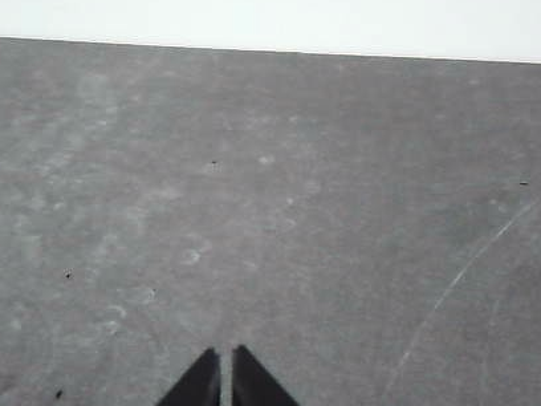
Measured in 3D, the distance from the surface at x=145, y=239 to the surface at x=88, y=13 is 43.0 centimeters.
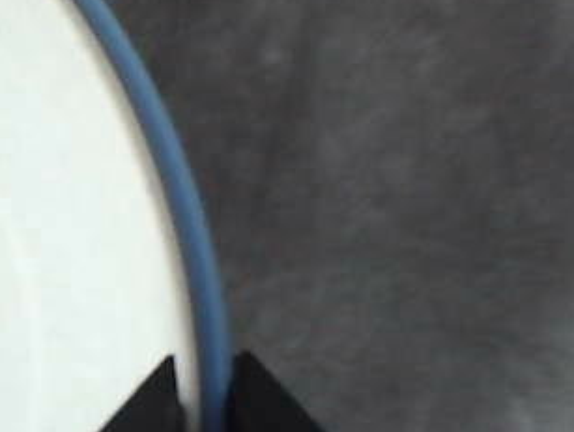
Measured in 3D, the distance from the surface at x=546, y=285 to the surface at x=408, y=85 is 6.8 centimeters.
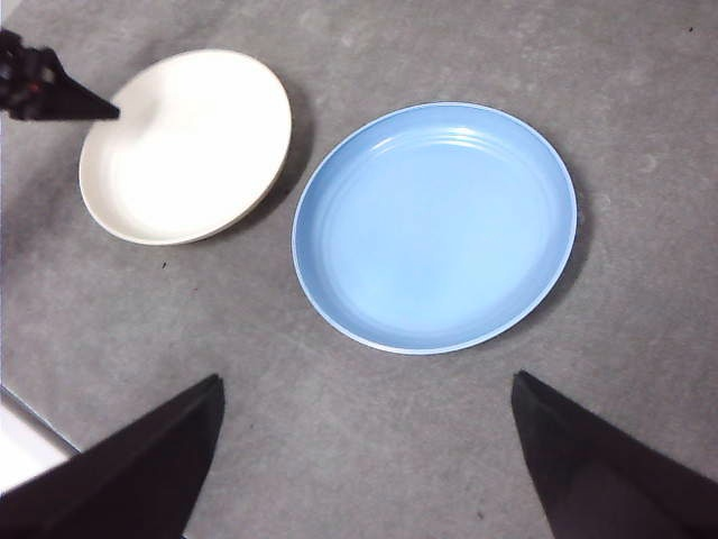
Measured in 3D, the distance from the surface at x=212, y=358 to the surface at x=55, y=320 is 16.5 centimeters.
